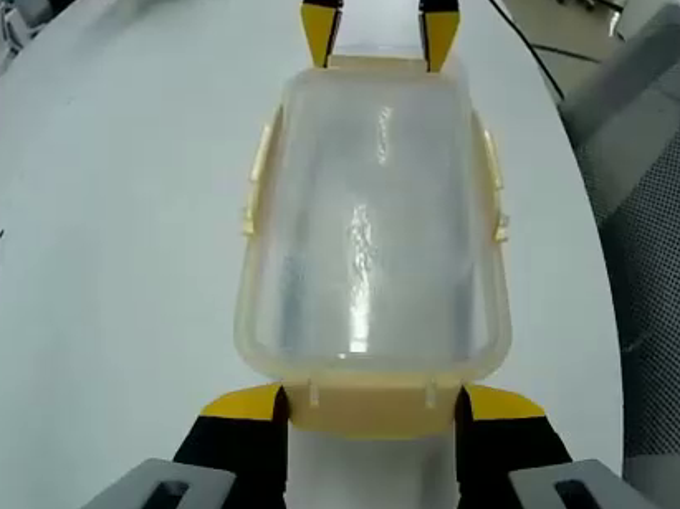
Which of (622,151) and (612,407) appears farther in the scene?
(622,151)

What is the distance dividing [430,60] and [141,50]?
1.415ft

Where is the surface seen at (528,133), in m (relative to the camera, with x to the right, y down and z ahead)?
(0.166, -0.107, 0.264)

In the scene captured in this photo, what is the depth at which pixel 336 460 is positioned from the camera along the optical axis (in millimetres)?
174

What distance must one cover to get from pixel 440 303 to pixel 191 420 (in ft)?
0.55

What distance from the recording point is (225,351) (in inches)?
8.10

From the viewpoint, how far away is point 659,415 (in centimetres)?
15.0

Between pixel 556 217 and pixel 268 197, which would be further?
pixel 556 217

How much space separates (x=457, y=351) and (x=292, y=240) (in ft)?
0.35

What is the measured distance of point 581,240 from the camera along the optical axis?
0.22m

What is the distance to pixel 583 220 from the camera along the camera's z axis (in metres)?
0.22

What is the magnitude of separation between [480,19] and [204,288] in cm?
44.8

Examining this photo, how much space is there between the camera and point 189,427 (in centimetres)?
18.6

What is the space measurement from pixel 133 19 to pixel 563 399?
31.05 inches

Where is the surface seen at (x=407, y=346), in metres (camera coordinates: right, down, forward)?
(0.033, 0.046, 0.169)

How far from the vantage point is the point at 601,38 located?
162.6 cm

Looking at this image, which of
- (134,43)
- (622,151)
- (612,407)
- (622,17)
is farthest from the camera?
(622,17)

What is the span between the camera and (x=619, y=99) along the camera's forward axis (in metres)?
0.22

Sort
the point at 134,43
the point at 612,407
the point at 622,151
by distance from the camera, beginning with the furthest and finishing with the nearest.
the point at 134,43
the point at 622,151
the point at 612,407

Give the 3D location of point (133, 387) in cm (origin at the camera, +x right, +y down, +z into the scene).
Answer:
(-14.3, 9.3, 19.7)

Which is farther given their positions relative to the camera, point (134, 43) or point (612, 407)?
point (134, 43)

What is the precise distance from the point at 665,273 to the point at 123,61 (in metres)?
0.66

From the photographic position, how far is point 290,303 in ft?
0.59
